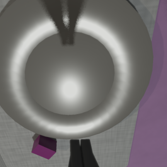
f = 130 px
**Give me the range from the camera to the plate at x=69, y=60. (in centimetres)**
20 centimetres

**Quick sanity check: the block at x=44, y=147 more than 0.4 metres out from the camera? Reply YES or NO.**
NO

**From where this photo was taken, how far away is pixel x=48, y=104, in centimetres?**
23 centimetres

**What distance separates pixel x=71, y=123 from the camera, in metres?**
0.25 metres

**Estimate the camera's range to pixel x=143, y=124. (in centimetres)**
29 centimetres

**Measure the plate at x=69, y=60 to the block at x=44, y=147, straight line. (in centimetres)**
17 centimetres

